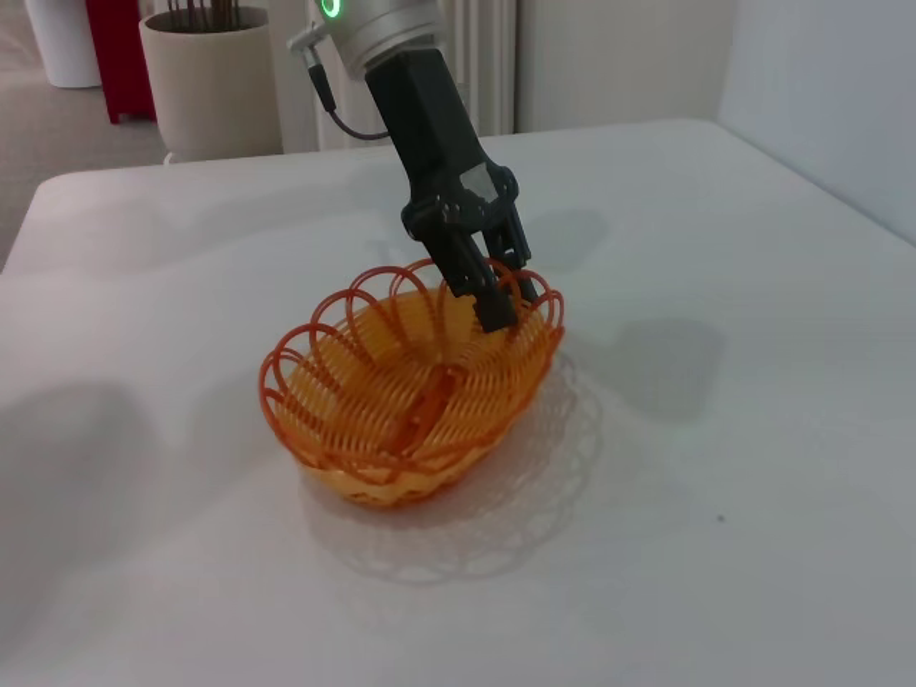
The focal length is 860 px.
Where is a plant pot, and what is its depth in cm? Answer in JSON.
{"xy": [208, 73], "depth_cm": 179.1}
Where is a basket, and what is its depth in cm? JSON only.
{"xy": [402, 394], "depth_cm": 43.1}
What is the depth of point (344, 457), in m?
0.340
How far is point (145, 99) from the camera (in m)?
2.799
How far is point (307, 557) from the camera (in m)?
0.344
